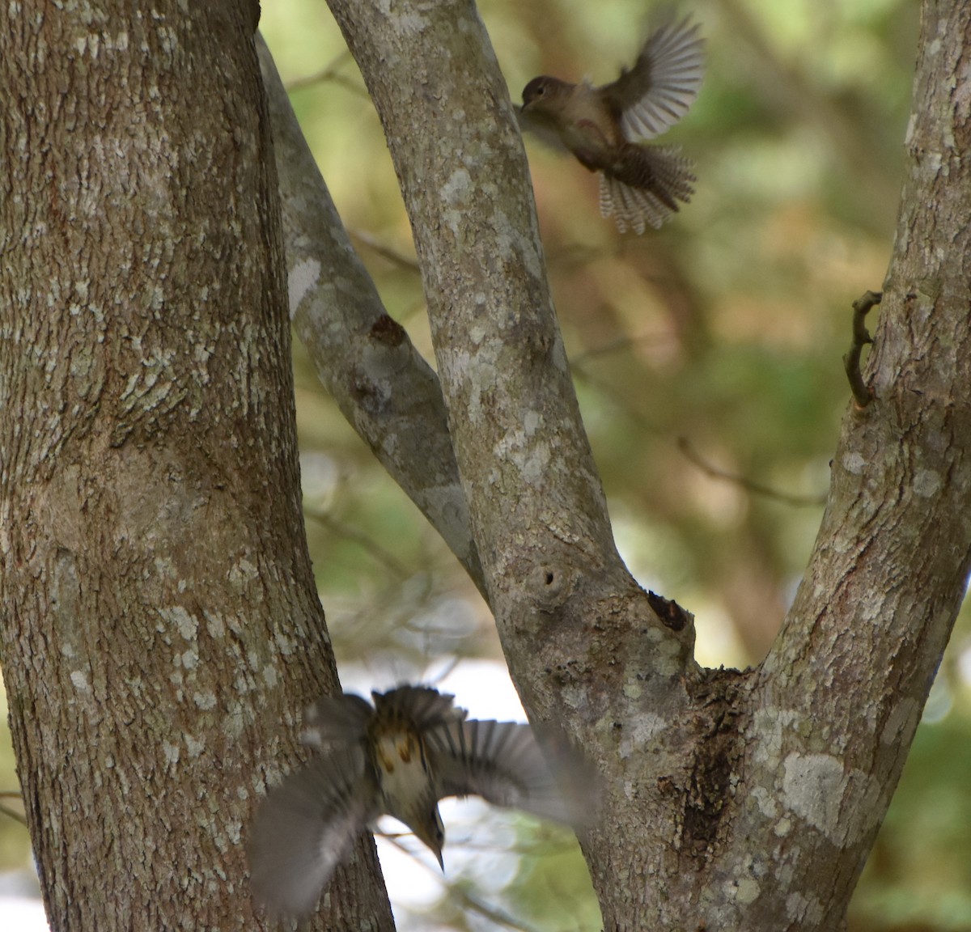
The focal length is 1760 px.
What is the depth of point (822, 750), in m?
0.76
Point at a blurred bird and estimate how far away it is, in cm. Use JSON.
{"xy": [387, 781], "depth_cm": 85.4}
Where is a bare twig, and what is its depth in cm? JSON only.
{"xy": [748, 481], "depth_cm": 123.4}
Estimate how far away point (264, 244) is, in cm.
88.3
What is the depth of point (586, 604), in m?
0.81
